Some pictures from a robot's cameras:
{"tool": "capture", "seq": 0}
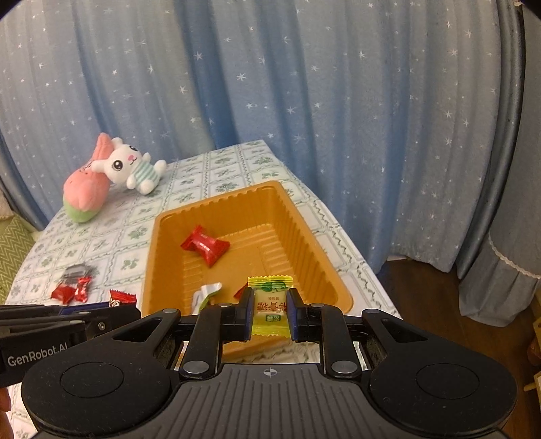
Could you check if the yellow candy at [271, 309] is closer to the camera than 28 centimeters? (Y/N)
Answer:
Y
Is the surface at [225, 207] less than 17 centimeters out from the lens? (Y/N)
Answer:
N
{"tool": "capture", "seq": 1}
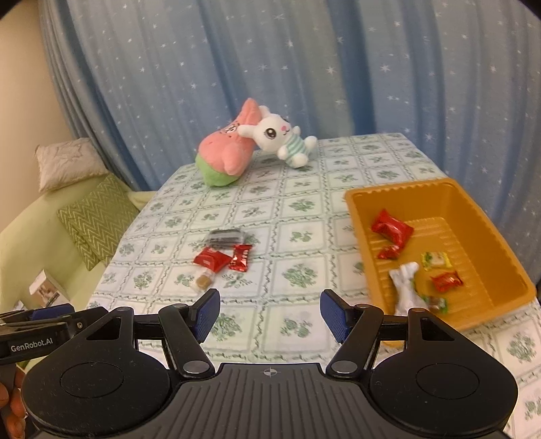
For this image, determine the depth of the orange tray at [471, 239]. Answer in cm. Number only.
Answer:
29.7
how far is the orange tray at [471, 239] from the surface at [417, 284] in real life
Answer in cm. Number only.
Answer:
12.3
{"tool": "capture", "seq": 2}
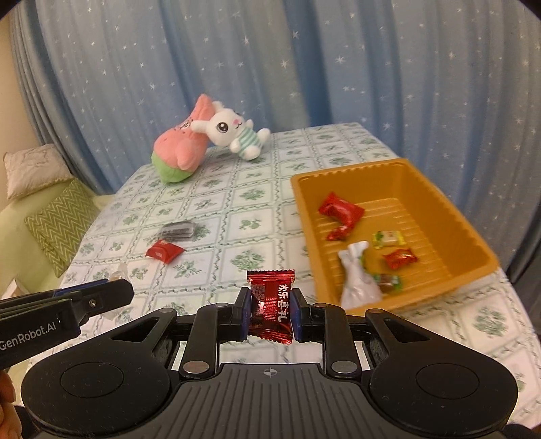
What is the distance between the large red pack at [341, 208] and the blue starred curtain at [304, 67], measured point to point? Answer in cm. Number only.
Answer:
59.2
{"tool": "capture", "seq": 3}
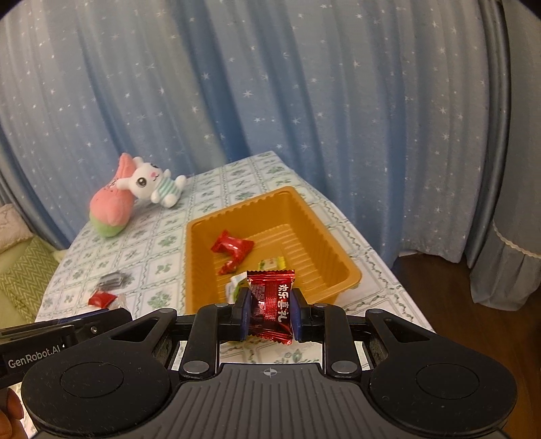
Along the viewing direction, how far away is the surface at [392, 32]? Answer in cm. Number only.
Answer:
59.3
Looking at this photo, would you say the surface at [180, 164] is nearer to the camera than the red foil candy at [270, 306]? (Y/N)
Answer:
N
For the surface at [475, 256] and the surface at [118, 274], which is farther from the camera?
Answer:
surface at [475, 256]
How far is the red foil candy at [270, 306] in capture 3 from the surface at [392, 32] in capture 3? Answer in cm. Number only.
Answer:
96.7
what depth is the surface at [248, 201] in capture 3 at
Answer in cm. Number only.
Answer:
47.5
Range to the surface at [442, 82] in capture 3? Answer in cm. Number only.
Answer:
67.7
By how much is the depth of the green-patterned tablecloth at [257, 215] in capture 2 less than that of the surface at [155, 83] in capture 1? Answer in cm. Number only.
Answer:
44.4
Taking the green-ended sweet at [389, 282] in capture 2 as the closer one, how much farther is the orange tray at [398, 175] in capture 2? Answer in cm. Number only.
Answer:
12.1
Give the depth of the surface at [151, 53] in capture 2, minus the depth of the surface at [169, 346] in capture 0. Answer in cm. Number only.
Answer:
65.1
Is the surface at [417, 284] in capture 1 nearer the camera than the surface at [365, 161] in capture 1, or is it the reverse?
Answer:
surface at [417, 284] in capture 1
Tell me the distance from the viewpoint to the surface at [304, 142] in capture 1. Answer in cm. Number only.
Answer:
63.5
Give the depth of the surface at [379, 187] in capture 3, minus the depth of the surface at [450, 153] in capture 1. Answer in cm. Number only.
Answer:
20.5
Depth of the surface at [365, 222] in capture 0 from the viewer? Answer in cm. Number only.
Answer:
97.5
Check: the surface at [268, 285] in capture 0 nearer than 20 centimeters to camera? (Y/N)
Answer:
Y
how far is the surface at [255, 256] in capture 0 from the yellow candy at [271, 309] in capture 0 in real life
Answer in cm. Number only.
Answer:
24.8
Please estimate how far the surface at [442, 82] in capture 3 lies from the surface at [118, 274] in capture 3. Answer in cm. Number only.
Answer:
121.6
